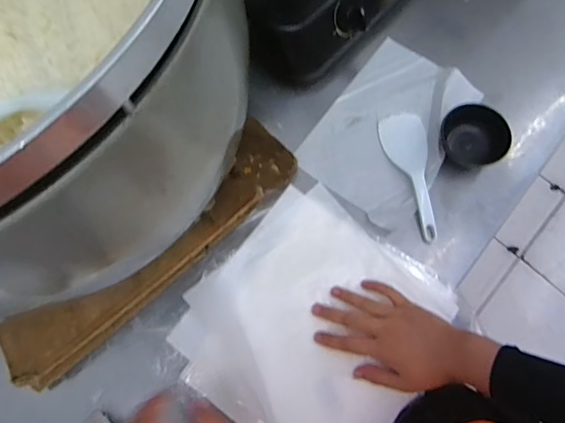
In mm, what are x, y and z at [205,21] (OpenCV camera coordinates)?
(-65, -165, 360)

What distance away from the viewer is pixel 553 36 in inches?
25.92

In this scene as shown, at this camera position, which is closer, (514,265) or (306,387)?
(306,387)

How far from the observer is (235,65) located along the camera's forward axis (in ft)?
1.302

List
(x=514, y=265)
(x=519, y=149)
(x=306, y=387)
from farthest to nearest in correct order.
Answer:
(x=514, y=265) > (x=519, y=149) > (x=306, y=387)

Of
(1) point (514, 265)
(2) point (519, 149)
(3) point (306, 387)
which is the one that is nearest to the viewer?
(3) point (306, 387)

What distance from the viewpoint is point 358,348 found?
0.508 metres

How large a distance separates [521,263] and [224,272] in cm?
120.9

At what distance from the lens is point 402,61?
64.9 centimetres

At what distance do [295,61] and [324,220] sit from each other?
0.836 feet

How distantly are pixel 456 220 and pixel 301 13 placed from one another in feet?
1.270

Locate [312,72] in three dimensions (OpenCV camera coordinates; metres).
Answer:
(0.048, -0.218, 0.646)

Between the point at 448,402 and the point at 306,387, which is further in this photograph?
the point at 448,402

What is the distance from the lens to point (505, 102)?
0.620 m

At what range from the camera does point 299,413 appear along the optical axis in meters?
0.528

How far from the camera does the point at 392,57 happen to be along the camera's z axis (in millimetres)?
652

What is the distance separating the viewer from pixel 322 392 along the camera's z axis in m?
0.533

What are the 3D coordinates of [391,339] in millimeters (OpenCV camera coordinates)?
(127, 143, 501)

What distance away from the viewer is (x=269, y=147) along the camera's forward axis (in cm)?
60.9

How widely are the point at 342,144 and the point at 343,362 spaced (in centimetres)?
29.2

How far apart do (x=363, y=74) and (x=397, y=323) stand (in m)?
0.373

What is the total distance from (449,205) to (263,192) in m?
0.261

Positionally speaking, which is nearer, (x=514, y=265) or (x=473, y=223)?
(x=473, y=223)
